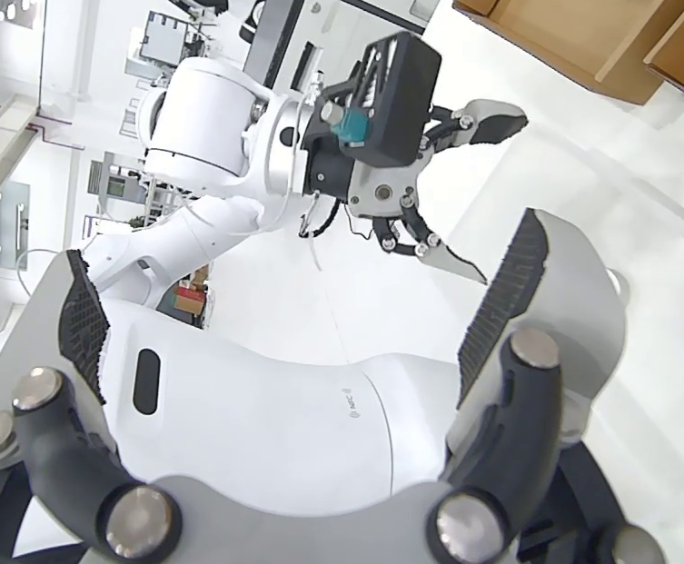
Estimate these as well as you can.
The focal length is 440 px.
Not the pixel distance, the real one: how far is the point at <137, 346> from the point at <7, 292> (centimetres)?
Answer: About 601.1 cm.
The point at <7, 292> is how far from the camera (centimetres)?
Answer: About 497.3 cm.
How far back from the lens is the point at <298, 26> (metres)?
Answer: About 0.902 m.
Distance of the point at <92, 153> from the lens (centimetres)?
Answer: About 465.1 cm.
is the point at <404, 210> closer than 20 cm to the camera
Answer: No.
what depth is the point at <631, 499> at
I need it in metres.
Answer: About 0.387 m.
